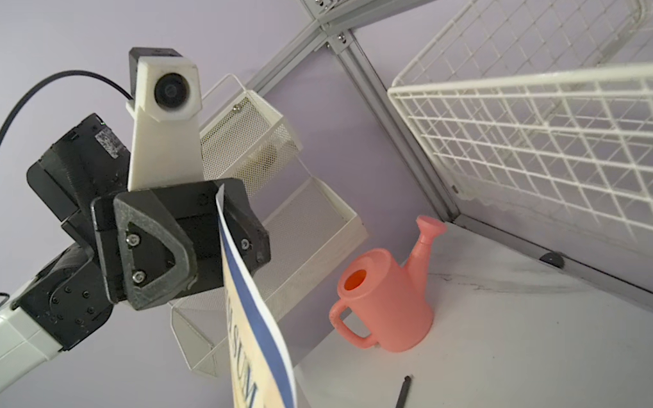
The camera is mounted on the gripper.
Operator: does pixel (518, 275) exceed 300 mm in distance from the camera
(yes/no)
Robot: Yes
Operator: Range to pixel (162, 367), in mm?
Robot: 735 mm
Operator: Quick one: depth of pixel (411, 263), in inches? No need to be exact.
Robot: 25 in
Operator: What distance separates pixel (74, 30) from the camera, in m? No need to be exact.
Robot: 0.60 m
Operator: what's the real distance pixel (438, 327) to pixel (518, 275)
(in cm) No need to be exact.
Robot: 13 cm
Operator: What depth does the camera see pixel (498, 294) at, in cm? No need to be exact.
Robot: 62 cm
